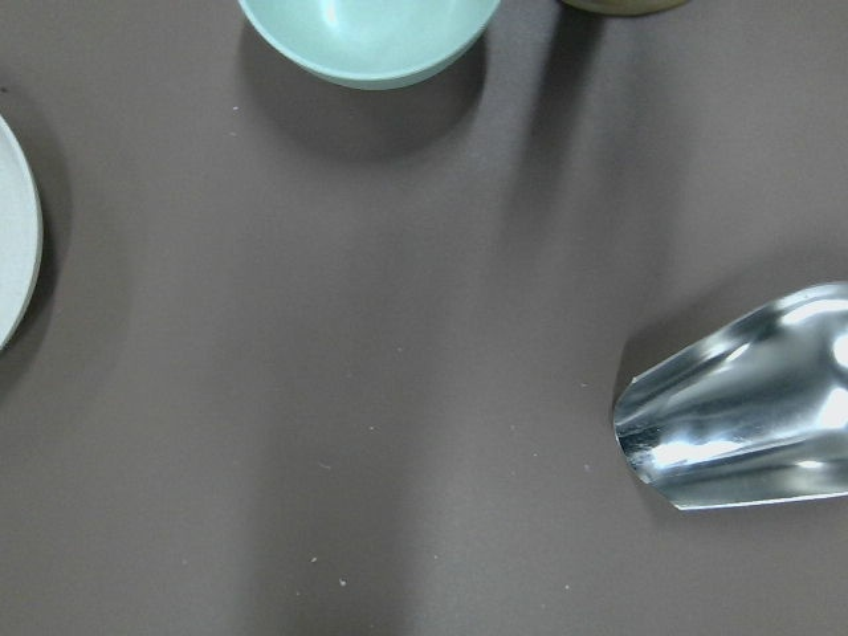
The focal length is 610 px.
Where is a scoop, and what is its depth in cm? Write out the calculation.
Location: (734, 423)
Edge pixels: (728, 325), (742, 505)
Span in pixels = √((742 - 728)² + (505 - 325)²) = 181 px
Actual span ≈ 9.0 cm
Distance = focal length · actual span / span in pixels = 610 · 9.0 / 181 = 30.3 cm
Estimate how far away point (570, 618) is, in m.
0.320
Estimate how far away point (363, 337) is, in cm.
32.8
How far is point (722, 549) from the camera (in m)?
0.318
